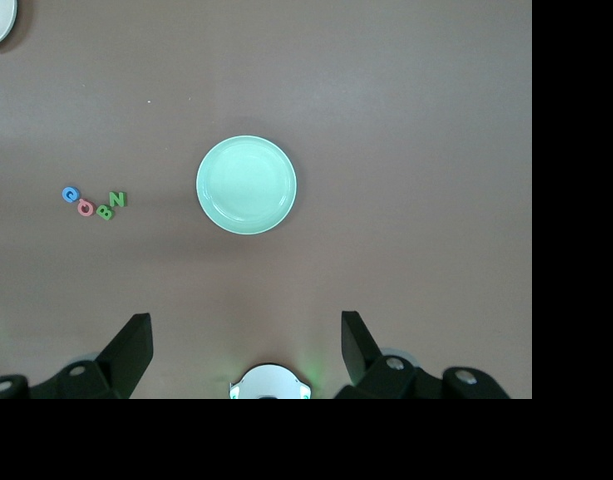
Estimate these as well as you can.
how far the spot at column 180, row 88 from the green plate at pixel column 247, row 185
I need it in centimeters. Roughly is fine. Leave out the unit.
23
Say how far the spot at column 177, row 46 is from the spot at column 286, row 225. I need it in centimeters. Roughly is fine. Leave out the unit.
41
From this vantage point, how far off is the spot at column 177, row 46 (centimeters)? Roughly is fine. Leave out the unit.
62
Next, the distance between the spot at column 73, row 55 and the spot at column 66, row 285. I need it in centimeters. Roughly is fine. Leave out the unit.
49
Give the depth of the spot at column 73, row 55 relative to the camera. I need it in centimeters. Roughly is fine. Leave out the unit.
63
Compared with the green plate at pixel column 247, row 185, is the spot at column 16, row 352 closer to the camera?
no
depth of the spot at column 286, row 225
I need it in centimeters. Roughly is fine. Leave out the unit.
67
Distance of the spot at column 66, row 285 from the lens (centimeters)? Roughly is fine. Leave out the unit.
72
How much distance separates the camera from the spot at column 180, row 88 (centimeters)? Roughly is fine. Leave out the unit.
63
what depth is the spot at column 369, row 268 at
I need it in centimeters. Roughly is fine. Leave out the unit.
69
